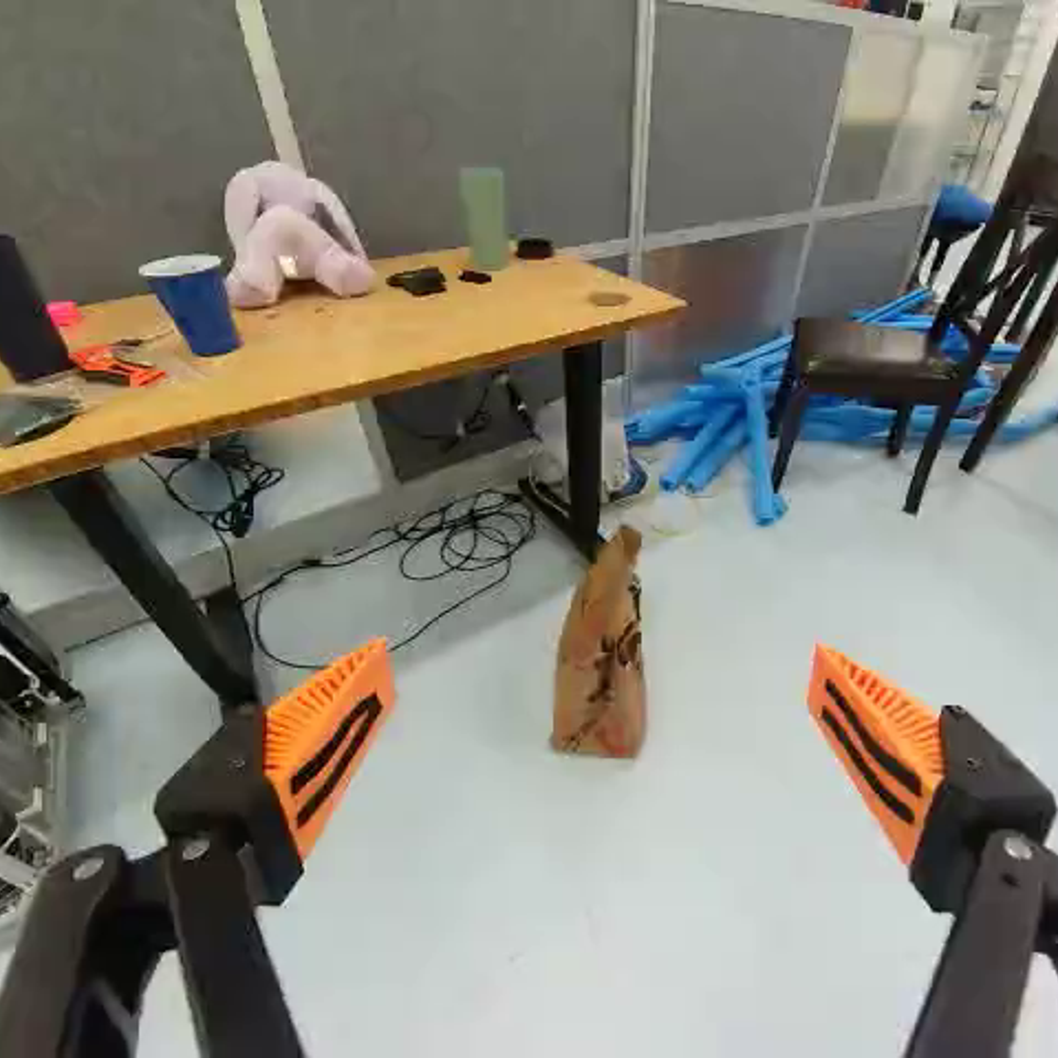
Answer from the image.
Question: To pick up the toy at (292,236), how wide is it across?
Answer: 0.221 m

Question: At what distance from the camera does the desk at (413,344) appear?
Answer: 0.783 m

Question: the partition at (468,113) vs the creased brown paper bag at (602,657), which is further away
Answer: the partition

